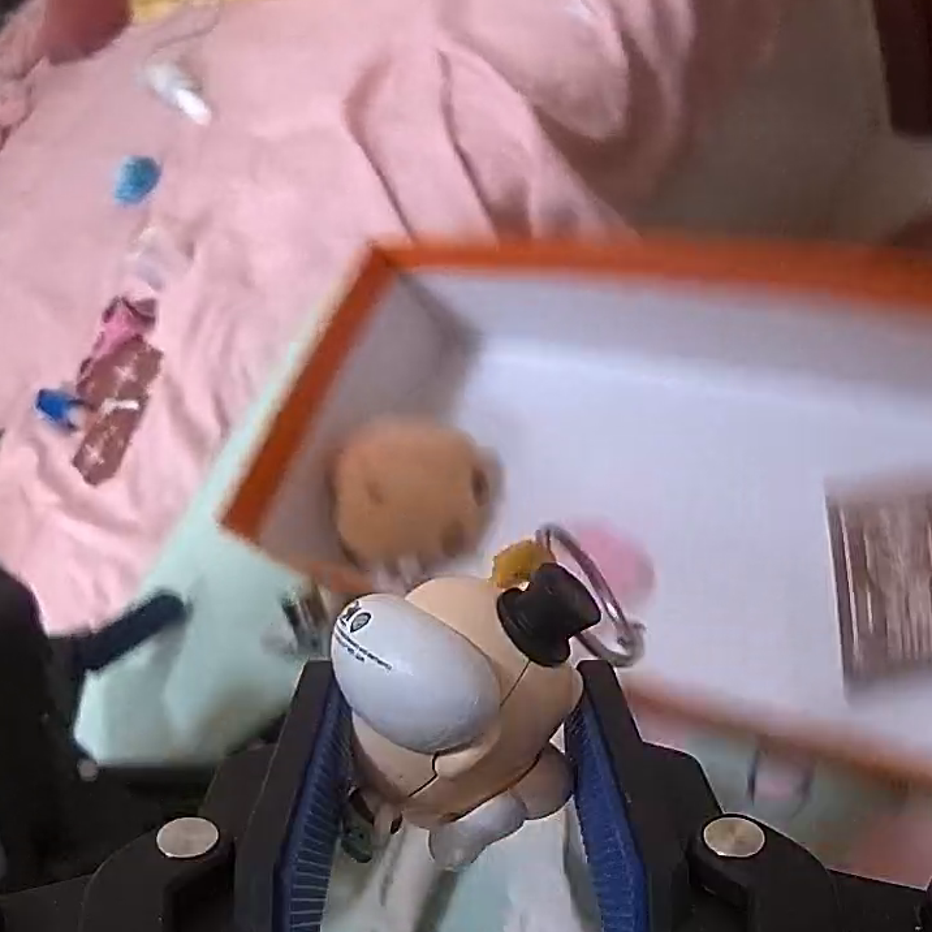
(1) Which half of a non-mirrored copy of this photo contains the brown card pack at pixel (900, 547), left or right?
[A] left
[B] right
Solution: [B]
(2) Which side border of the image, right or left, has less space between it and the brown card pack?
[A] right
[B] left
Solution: [A]
